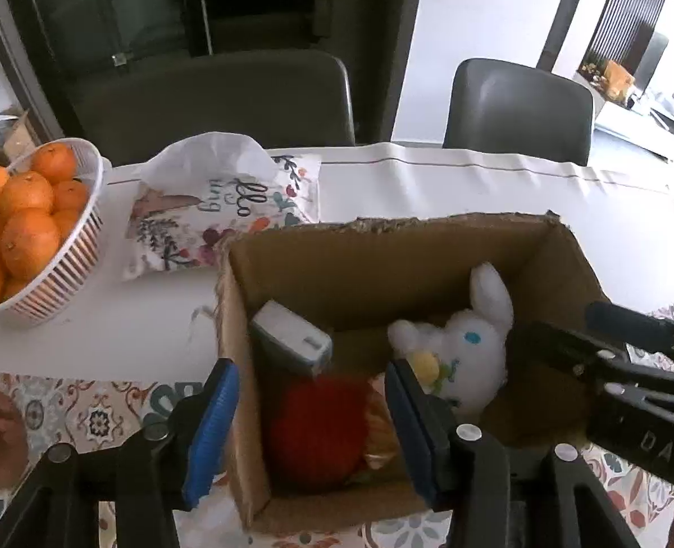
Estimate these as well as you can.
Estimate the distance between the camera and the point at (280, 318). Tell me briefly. Around 22.7 centimetres.
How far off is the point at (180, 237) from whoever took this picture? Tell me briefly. That's 29.6 centimetres.
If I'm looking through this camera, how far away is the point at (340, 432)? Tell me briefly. Around 19.9 centimetres.
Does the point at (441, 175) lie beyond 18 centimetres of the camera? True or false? True
